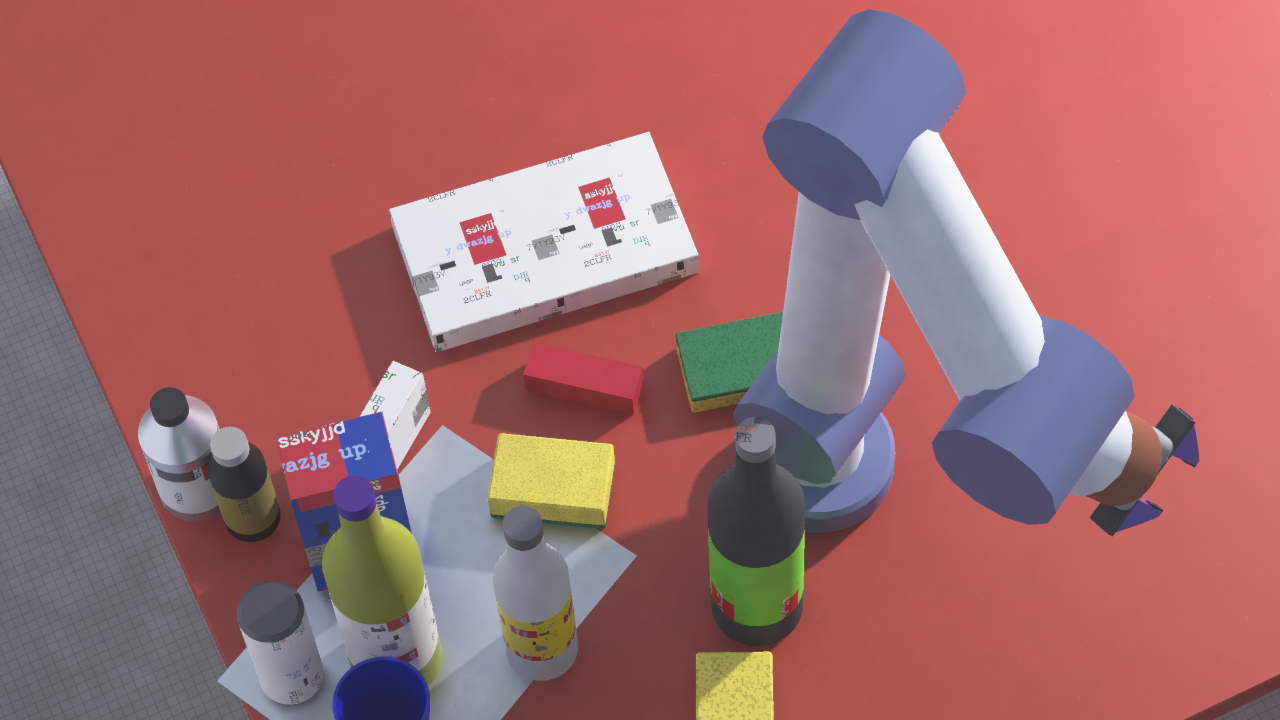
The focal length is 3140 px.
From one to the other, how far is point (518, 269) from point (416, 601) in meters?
0.396

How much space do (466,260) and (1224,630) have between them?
720 millimetres

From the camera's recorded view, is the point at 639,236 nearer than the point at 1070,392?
No

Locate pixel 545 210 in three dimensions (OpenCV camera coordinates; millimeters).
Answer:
(-83, -131, 2760)

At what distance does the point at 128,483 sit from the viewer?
3626 millimetres

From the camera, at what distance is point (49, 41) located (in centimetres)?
290.6

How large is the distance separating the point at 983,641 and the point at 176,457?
677 mm

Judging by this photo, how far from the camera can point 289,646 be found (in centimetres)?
247.6

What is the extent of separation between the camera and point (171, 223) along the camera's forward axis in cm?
280.5

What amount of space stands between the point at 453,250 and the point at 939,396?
44.1 cm

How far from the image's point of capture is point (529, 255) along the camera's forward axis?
2738mm

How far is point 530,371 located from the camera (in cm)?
268.5

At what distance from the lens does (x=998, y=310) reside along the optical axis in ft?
6.983

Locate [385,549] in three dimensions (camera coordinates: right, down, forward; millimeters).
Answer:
(-193, 144, 2385)

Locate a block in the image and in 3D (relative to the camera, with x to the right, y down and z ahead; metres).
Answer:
(583, 378), at (-0.048, 0.016, 2.680)

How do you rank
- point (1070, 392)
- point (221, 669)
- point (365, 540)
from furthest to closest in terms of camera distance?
point (221, 669), point (365, 540), point (1070, 392)

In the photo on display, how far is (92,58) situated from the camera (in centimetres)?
289.5

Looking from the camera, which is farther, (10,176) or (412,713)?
(10,176)
